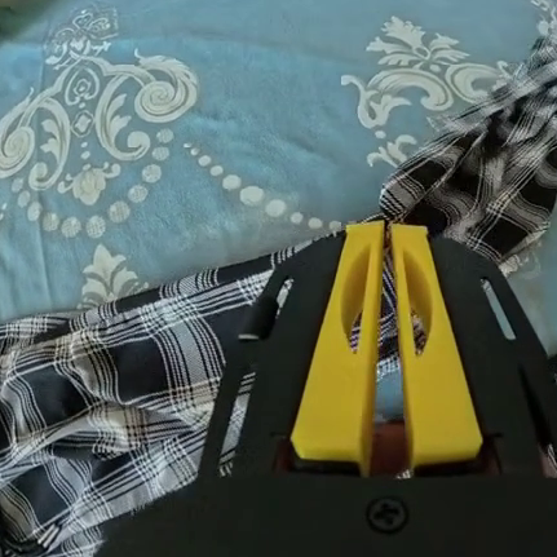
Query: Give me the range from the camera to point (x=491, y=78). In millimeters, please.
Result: 380 millimeters
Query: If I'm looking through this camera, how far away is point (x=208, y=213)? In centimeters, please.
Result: 32.8 centimeters
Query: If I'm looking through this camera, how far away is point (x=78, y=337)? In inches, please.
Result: 11.5 inches
